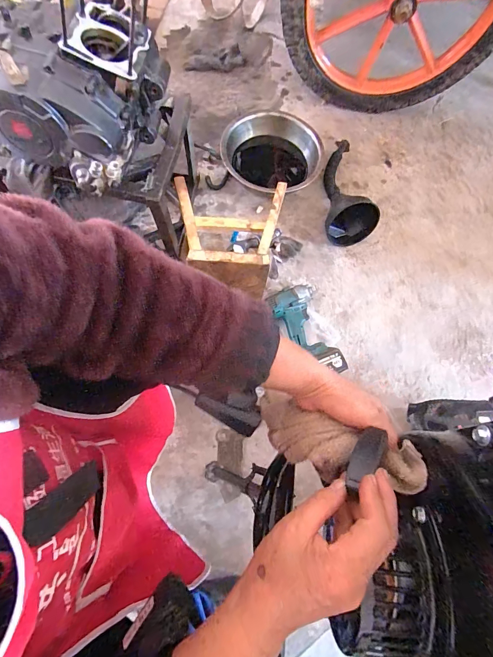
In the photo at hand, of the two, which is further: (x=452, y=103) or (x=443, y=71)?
(x=452, y=103)

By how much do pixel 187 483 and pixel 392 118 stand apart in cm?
126.2

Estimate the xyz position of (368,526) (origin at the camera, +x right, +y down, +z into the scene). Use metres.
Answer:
(0.085, 0.138, 0.229)

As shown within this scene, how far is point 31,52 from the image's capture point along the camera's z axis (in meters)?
0.50

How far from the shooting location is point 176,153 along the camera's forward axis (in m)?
0.69

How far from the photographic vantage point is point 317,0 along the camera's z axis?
2.595ft

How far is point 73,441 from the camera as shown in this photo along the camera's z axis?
0.39m

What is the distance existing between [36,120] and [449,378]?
1.02m

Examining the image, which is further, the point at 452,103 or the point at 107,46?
the point at 452,103

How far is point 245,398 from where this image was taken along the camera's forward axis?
32.6cm

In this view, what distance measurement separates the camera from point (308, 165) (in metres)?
1.00

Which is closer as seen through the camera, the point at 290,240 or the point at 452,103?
the point at 290,240

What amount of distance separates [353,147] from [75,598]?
123.3 cm

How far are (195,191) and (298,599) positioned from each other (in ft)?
3.09

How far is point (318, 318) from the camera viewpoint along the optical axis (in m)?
0.88

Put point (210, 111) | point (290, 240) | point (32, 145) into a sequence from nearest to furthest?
point (32, 145), point (290, 240), point (210, 111)

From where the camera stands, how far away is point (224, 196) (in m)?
0.98

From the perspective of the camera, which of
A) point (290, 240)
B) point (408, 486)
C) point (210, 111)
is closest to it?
point (408, 486)

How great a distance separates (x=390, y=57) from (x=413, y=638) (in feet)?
4.82

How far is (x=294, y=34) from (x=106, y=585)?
4.173ft

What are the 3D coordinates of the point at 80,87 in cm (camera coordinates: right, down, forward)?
(-26.0, -37.8, 51.3)

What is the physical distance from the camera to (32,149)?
55.3cm

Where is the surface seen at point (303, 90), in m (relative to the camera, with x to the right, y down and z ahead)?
(0.181, -0.759, 1.048)
